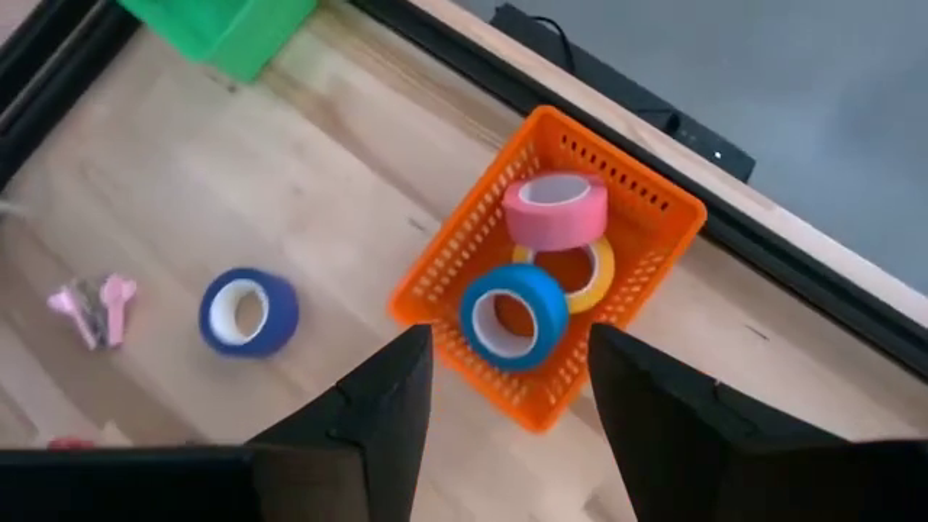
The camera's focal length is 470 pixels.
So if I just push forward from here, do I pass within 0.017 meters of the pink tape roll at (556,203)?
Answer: no
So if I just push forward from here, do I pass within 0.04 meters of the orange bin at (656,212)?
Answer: no
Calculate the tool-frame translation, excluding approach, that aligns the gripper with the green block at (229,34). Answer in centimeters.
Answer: 18.5 centimeters left, 9.2 centimeters up
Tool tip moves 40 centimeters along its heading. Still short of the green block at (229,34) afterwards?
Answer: no
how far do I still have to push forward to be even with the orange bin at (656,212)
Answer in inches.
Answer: 6.6 inches
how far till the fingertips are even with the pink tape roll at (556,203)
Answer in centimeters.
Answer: 16.2 centimeters
